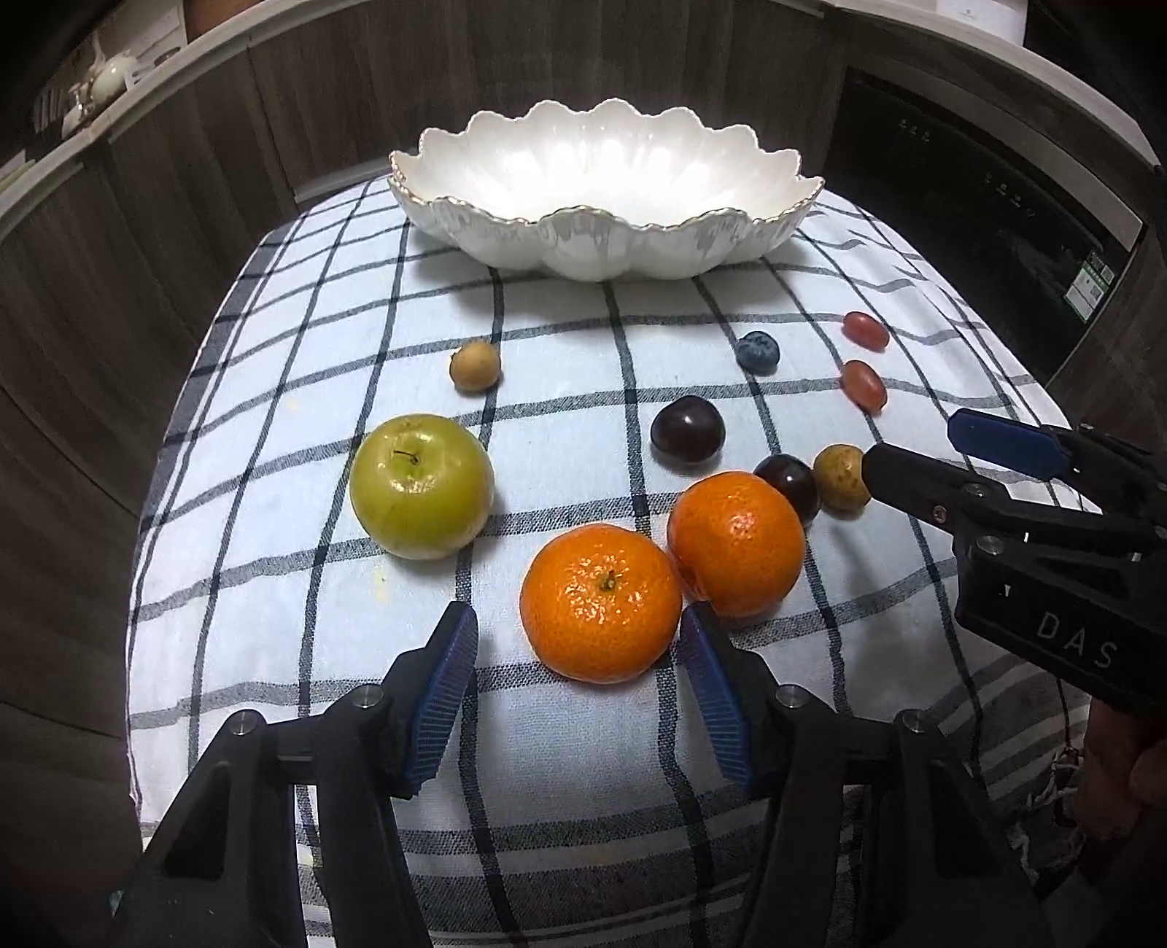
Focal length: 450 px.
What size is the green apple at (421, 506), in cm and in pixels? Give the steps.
True size ≈ 4.7 cm
Opposite edges: (421, 413), (421, 561)
Size in pixels = 561 - 413 = 148 px
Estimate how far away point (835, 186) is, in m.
0.593
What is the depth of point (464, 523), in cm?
13.3
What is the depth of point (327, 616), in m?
0.141
